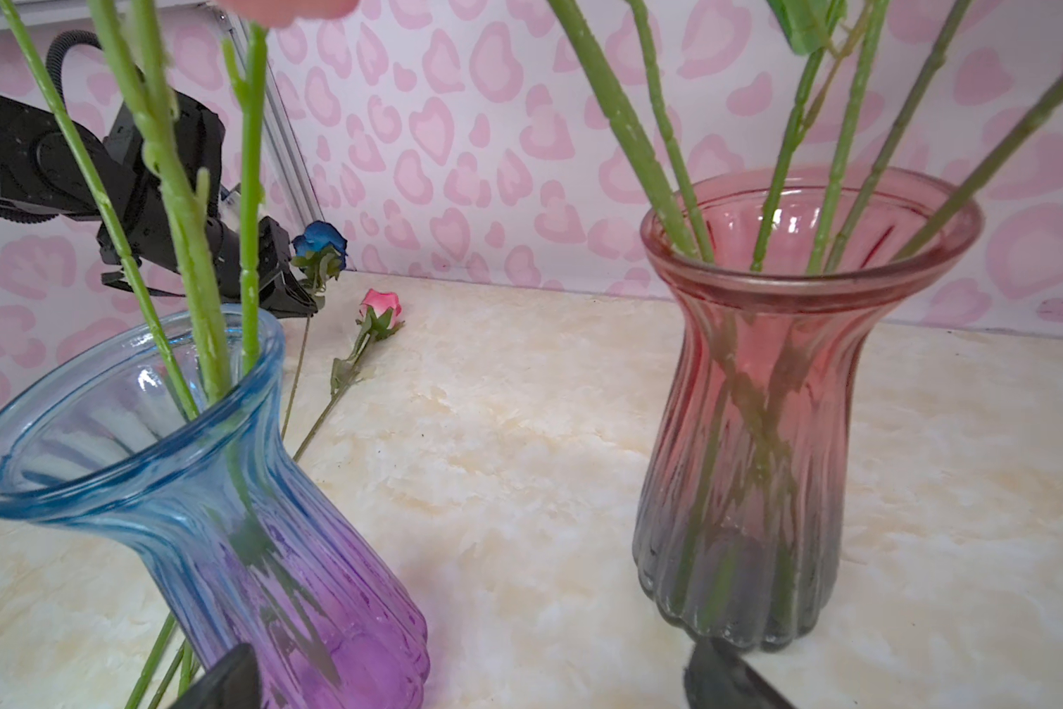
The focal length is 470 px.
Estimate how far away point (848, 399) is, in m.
0.19
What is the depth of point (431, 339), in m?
0.60
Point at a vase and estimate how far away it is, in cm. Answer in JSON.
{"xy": [334, 614], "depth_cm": 20.9}
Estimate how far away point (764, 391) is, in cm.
18.1
